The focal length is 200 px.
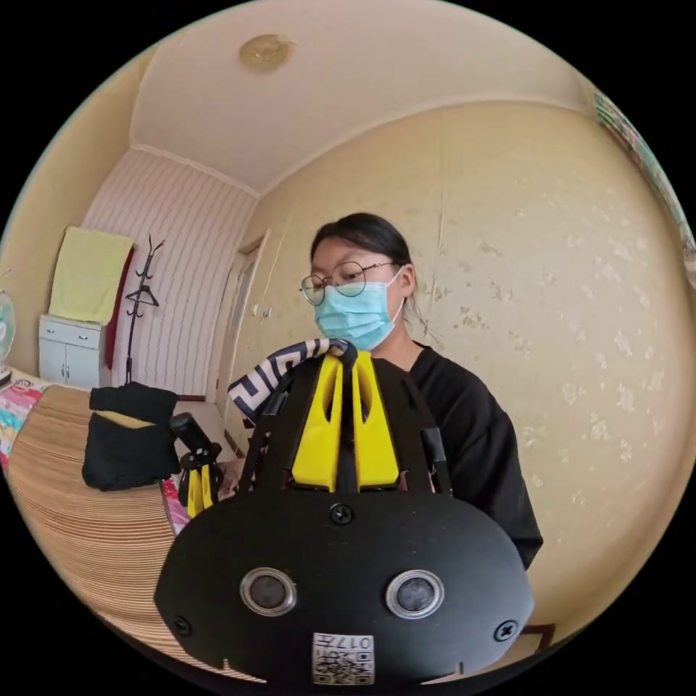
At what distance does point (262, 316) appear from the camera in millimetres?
1608

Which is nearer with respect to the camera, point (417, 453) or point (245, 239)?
point (417, 453)

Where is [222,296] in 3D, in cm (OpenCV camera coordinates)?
(-179.1, -84.6, 247.9)

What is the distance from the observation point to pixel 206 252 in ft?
7.010

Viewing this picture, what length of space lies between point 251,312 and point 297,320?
0.805 meters

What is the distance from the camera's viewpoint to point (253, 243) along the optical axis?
2.178 m

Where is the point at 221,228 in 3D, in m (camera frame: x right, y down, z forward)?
(-1.802, -1.789, 2.187)

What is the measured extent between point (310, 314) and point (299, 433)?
45.29 inches

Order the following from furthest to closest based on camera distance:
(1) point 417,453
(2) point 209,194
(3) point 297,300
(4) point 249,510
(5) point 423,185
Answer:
(2) point 209,194
(3) point 297,300
(5) point 423,185
(1) point 417,453
(4) point 249,510

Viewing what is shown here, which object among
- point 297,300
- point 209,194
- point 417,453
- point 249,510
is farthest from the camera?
point 209,194

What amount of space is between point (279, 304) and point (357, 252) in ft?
4.242

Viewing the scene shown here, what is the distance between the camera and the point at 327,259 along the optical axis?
29.8cm

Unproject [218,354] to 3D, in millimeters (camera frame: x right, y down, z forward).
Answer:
(-1853, -35, 2530)

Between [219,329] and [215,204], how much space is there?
70.66 inches

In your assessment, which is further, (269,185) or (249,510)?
(269,185)

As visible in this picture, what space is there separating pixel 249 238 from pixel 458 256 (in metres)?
2.738

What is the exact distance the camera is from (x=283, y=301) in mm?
1398

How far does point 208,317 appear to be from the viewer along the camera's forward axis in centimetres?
238.3

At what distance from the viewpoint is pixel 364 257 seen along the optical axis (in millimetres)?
281

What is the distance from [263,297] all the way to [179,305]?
145.8 centimetres

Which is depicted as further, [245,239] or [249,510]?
[245,239]

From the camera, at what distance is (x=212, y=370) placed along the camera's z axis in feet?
8.319

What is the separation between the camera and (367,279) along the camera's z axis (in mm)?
282
